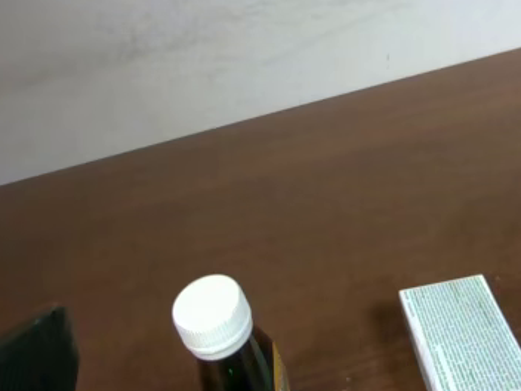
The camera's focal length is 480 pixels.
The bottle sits 10 cm from the gripper's fingertips.
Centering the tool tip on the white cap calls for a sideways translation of 4 cm left.
